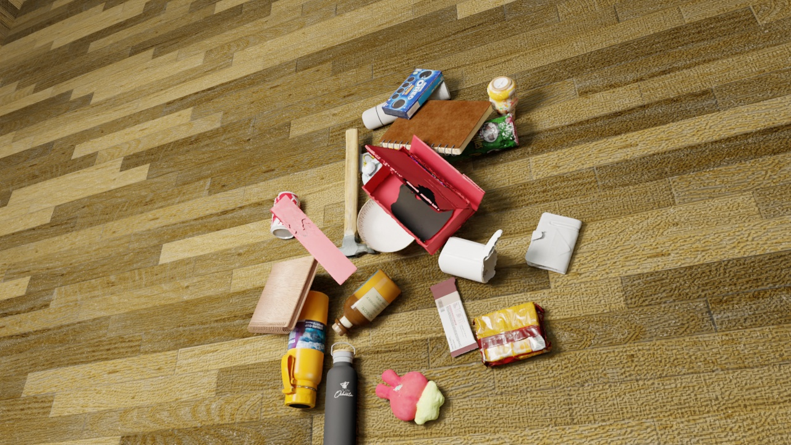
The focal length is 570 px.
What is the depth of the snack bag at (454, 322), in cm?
111.8
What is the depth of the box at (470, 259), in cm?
109.7
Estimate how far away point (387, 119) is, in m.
1.387
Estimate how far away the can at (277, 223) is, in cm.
138.4
